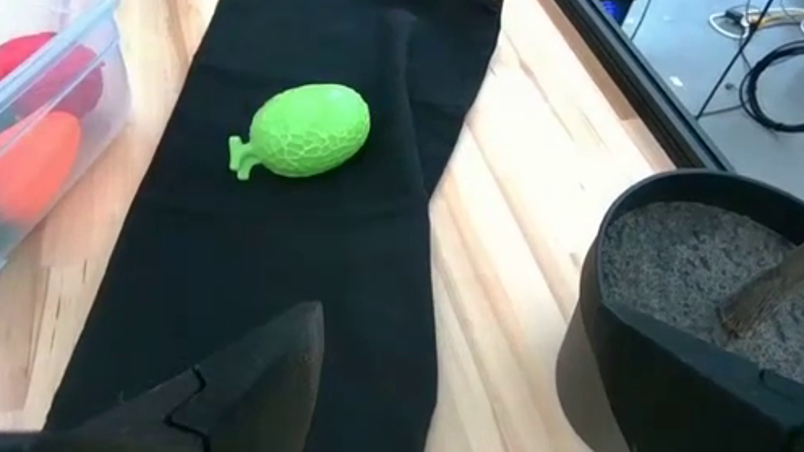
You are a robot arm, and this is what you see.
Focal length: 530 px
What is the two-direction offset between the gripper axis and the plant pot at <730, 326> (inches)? right: 4.0, down: 1.7
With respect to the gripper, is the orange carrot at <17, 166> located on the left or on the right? left
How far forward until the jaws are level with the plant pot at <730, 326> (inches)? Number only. 2.8
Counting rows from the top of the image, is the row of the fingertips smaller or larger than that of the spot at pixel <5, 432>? smaller
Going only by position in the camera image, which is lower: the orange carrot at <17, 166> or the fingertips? the fingertips
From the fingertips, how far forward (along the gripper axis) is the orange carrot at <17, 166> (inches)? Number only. 5.6
